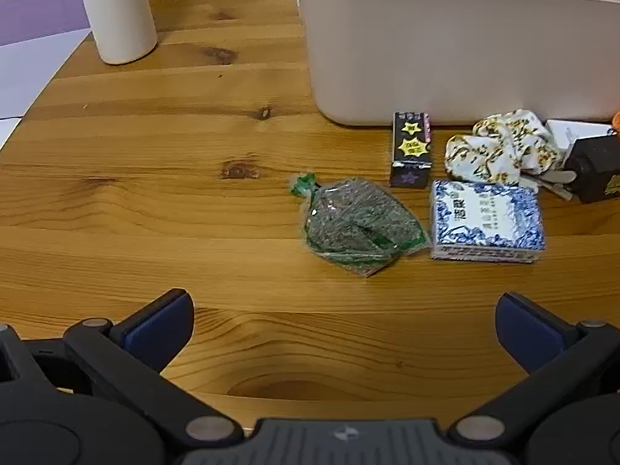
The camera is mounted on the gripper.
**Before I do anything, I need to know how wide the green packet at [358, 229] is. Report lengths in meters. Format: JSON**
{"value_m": 0.072}

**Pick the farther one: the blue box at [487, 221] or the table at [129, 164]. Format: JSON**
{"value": "table"}

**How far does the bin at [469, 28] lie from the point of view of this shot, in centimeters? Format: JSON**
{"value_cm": 26.0}

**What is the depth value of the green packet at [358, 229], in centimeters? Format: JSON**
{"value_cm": 23.9}

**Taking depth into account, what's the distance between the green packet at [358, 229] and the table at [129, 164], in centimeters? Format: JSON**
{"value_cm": 18.6}

